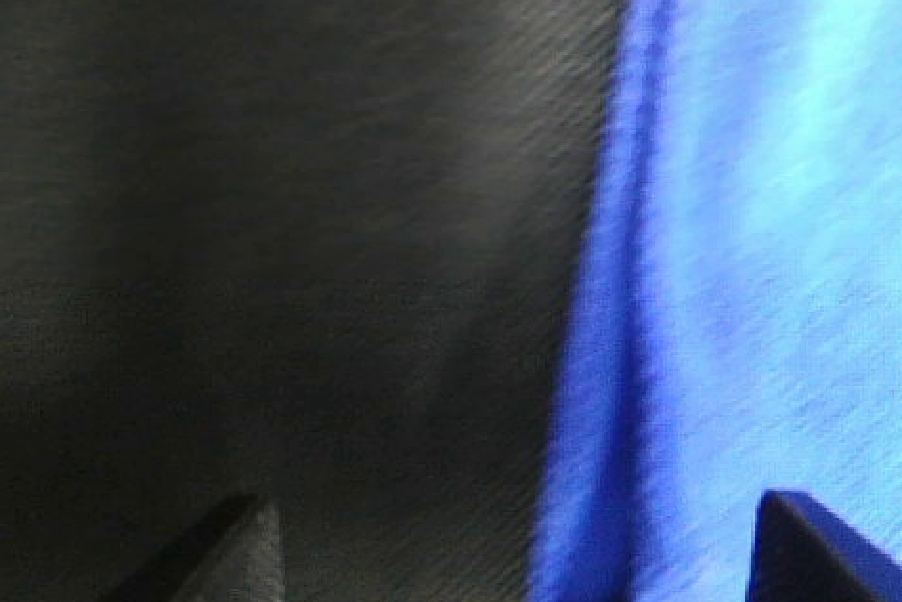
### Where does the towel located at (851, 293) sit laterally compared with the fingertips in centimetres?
5.6cm right.

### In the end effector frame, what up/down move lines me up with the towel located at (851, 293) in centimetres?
2.0cm up.

